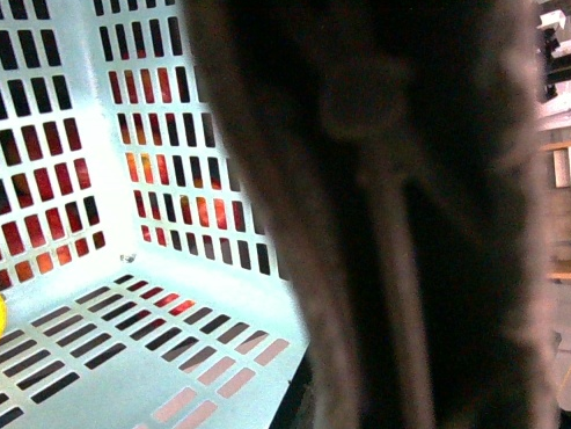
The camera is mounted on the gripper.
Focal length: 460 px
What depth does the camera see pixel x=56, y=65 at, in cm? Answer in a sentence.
The estimated depth of pixel x=56, y=65 from the camera is 29.7 cm.
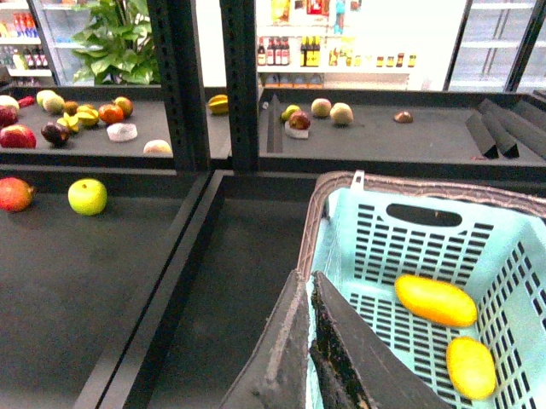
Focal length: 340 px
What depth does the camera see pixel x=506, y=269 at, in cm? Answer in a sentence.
The estimated depth of pixel x=506, y=269 from the camera is 47.8 cm.
